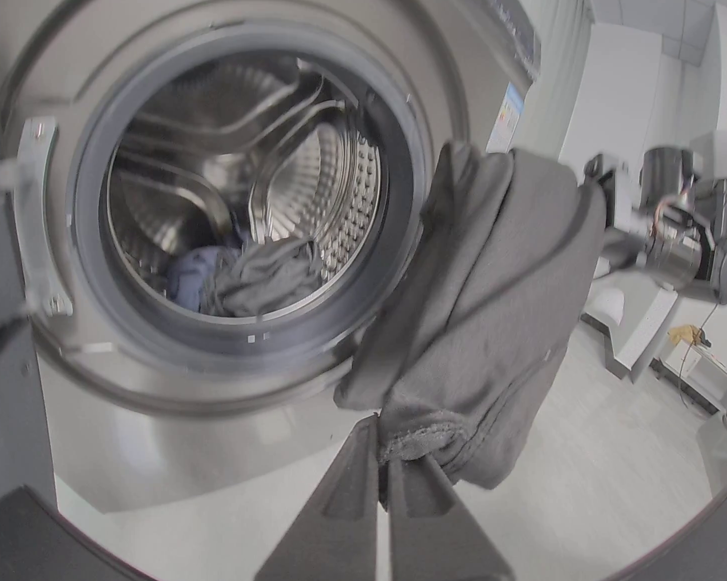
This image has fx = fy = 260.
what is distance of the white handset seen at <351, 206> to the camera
I can't spot any white handset.

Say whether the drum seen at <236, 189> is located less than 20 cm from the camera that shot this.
nope

